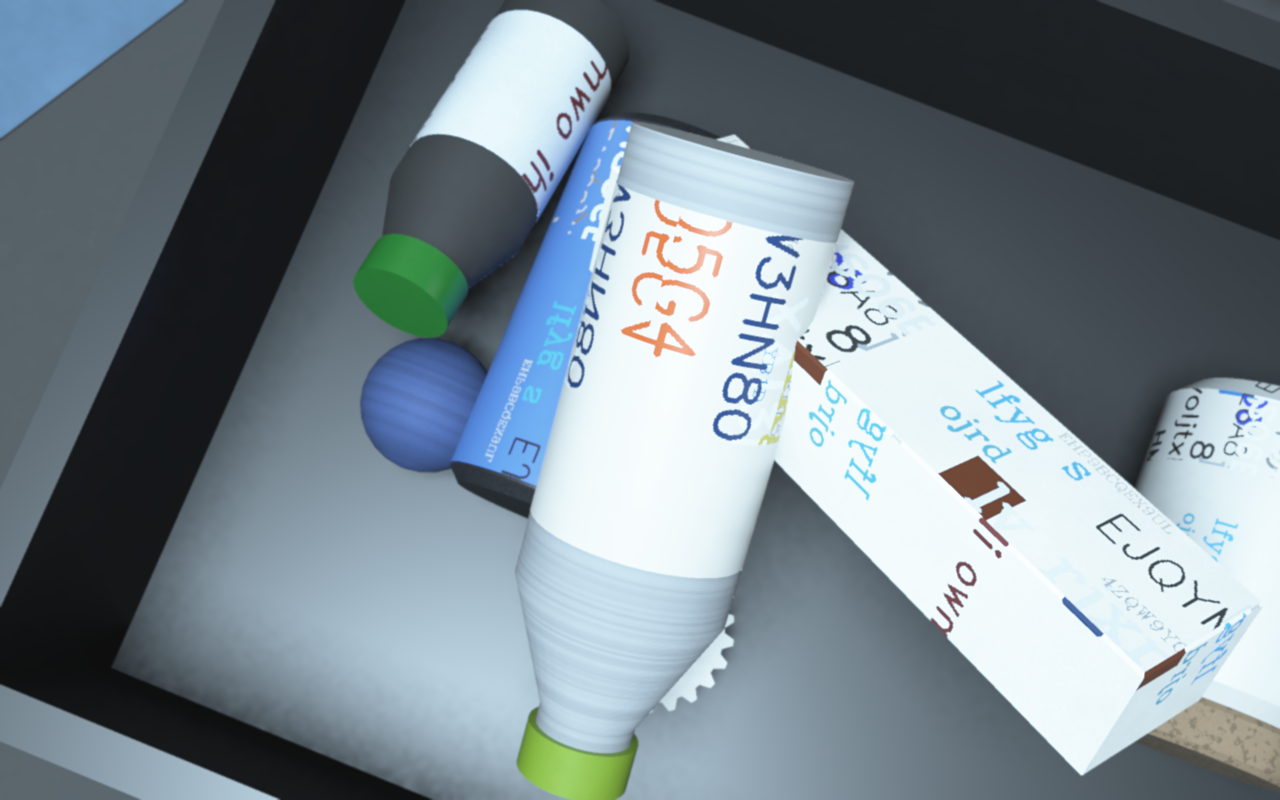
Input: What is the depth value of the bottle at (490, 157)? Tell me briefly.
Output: Close to 47.6cm.
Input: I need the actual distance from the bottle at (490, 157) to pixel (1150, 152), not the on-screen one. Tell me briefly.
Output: Looks like 21.4cm.
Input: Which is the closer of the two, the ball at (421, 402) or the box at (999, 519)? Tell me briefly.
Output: The box, by the look of it.
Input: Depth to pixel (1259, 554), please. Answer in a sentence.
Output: I'd say 47.1cm.
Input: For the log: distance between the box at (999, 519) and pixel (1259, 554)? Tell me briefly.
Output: roughly 14.2cm
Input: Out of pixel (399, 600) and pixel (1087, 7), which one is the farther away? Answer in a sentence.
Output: It would be pixel (399, 600).
